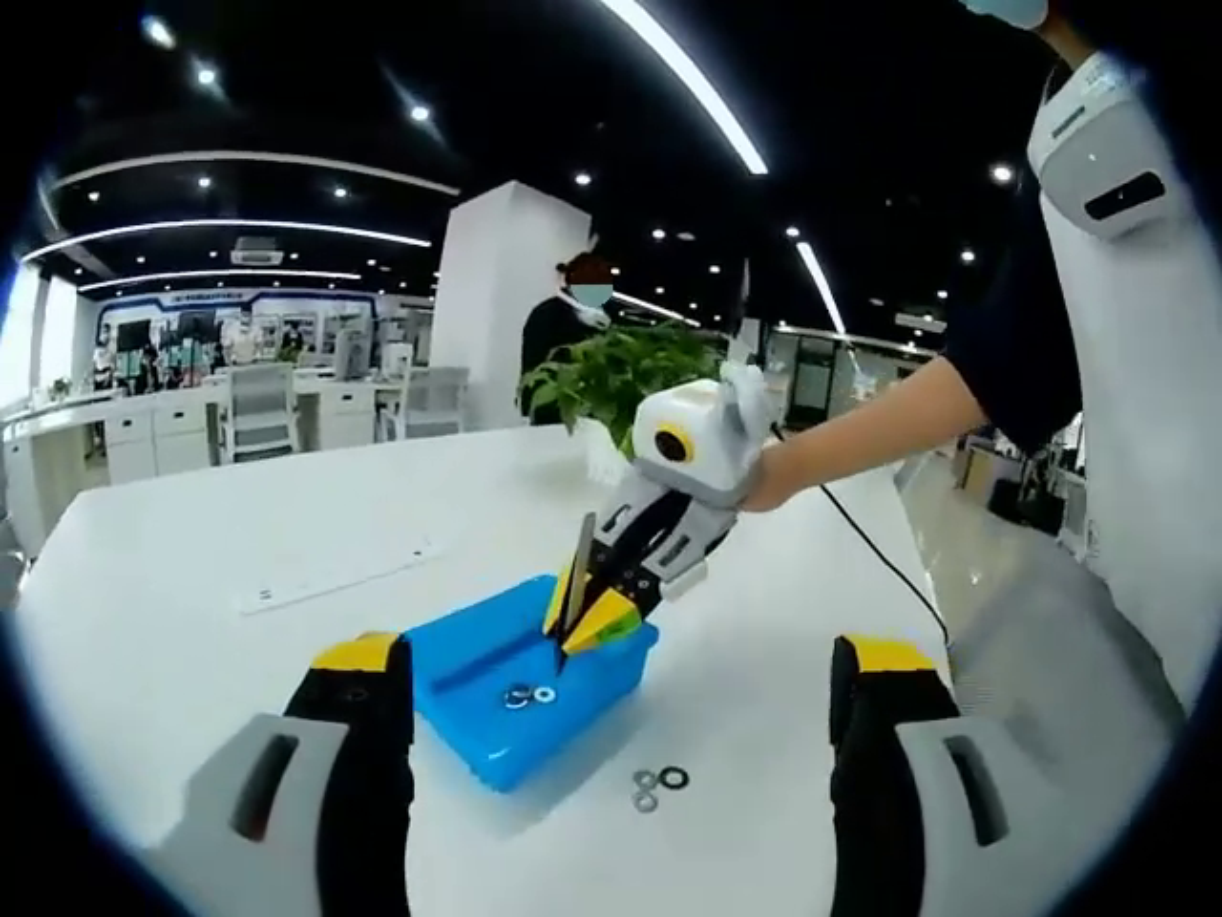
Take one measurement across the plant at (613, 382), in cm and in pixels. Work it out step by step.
Real size ≈ 29.6 cm
Edges: (567, 427), (673, 325)
Apparent size = √((673 - 567)² + (427 - 325)²) = 147 px
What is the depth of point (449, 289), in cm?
335.0
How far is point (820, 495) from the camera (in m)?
0.892
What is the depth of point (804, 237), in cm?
350.1
